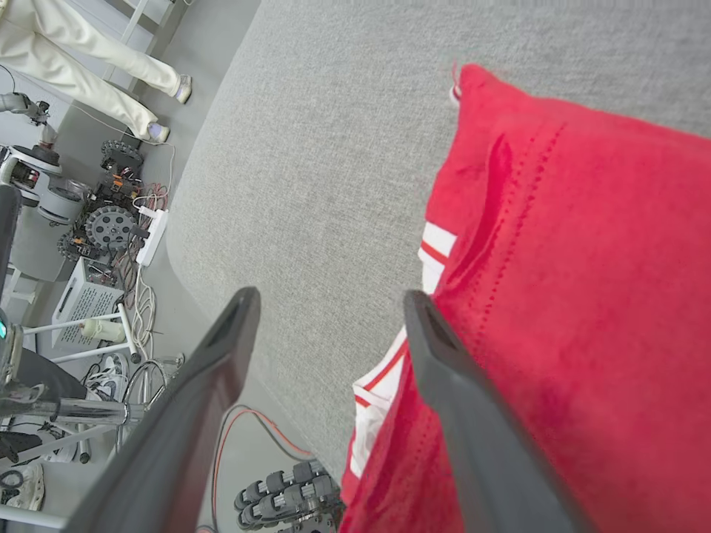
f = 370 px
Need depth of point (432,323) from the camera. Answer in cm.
It's 9.5 cm away.
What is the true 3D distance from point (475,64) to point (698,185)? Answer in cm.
Straight line: 9.6 cm.
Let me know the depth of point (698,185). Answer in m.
Point (698,185) sits about 0.107 m away.
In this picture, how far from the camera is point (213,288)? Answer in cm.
Close to 28.8 cm.
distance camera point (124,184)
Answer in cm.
About 190.3 cm from the camera.
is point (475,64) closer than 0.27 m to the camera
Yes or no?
yes
